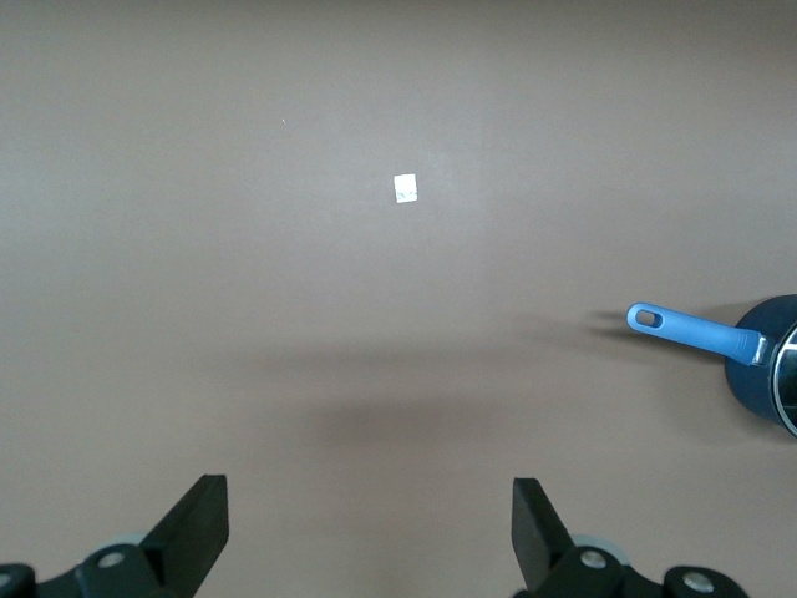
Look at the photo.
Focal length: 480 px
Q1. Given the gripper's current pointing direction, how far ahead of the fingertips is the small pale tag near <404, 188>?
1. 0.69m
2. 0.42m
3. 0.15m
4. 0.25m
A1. 2.

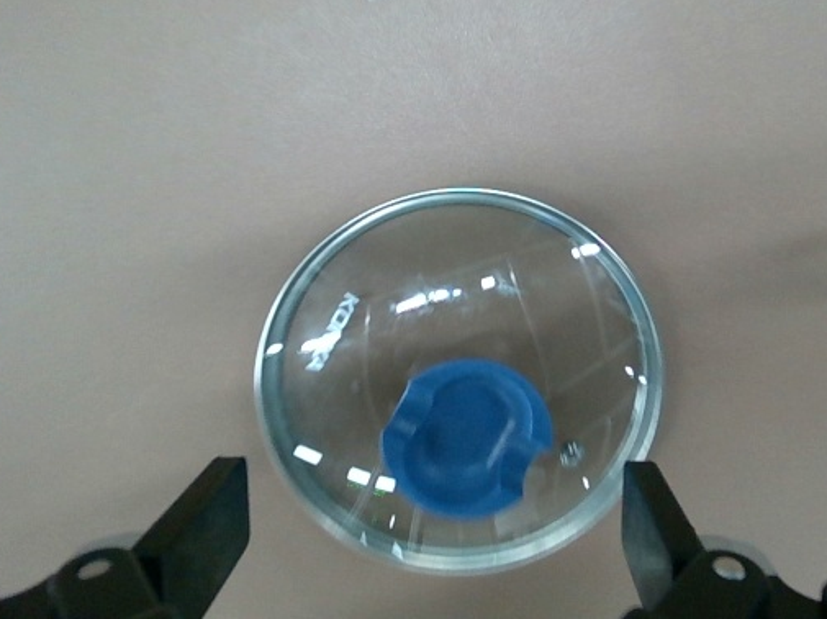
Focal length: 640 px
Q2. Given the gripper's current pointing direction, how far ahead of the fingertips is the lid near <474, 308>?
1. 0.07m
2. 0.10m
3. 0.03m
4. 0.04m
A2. 2.

